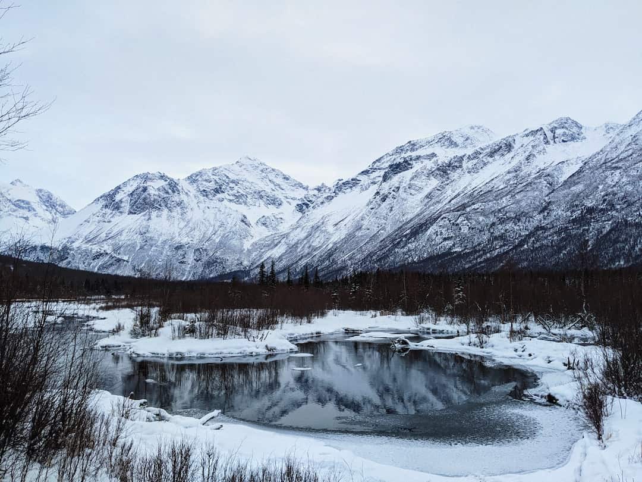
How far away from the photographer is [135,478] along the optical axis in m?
7.92

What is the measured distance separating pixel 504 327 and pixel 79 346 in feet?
149

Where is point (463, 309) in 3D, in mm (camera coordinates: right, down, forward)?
(21579, 10316, 65625)

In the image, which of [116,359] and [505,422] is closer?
[505,422]

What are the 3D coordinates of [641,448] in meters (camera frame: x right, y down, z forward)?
(8.12, 5.26, 10.96)

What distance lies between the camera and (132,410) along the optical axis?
15844 mm

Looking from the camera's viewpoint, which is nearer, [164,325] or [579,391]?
[579,391]

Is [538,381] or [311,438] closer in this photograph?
[311,438]

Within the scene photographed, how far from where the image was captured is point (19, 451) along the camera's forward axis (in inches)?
299

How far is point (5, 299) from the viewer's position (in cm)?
737

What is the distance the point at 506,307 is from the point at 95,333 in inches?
2160

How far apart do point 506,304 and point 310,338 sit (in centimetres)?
3227

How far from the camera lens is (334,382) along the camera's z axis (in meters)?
27.7

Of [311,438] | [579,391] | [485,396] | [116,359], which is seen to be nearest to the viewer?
[311,438]

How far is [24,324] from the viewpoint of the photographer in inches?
315

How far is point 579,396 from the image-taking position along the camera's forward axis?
19766 mm

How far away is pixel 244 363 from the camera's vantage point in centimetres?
3416

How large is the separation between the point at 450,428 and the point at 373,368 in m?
13.9

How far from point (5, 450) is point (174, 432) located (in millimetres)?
7179

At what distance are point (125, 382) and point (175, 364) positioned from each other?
24.6 ft

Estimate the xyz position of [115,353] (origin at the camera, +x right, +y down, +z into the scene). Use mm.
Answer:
(-17528, 9586, 36844)

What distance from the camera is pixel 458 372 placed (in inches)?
1205

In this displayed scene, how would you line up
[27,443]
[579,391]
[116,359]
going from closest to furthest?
1. [27,443]
2. [579,391]
3. [116,359]
